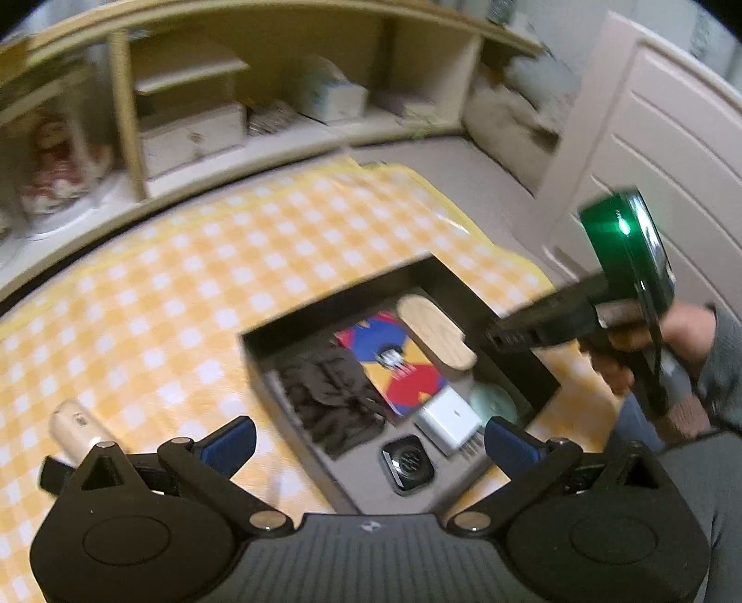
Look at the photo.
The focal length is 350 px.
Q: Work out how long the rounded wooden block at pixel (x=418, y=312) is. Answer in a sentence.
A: The estimate for the length of the rounded wooden block at pixel (x=418, y=312) is 9.6 cm.
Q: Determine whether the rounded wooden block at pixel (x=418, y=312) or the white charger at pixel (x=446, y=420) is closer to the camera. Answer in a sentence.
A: Between the white charger at pixel (x=446, y=420) and the rounded wooden block at pixel (x=418, y=312), the nearer to the camera turns out to be the white charger.
